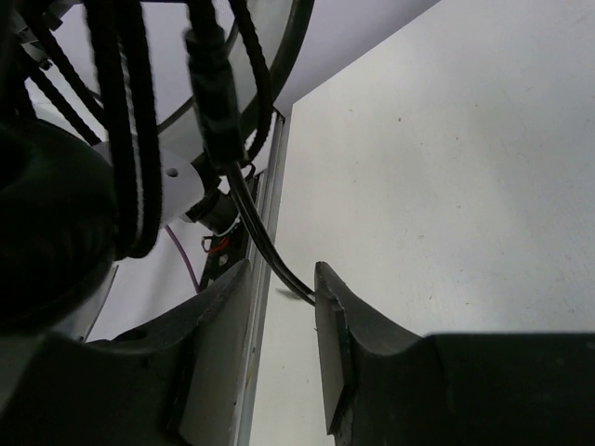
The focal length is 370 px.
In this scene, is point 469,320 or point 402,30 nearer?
point 469,320

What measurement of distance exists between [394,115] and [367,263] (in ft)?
0.752

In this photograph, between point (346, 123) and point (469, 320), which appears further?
point (346, 123)

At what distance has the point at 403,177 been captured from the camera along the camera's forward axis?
1.367 ft

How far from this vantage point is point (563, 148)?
30.7 cm

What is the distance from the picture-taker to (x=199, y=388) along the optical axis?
7.1 cm

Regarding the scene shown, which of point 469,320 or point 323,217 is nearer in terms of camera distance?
point 469,320

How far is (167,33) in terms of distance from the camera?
2.228ft

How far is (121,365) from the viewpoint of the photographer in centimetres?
4.4

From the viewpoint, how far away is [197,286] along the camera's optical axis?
0.581 metres

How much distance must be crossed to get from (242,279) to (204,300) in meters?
0.025

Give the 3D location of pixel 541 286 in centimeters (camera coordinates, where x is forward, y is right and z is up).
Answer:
(26.0, 17.6, -4.2)

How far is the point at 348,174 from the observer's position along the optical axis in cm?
48.9

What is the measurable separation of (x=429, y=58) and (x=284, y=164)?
27.2cm

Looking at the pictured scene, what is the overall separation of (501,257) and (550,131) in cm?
13.2

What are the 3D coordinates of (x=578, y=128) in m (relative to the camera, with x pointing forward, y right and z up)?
(0.308, 0.241, 0.086)

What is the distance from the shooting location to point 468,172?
0.359 m
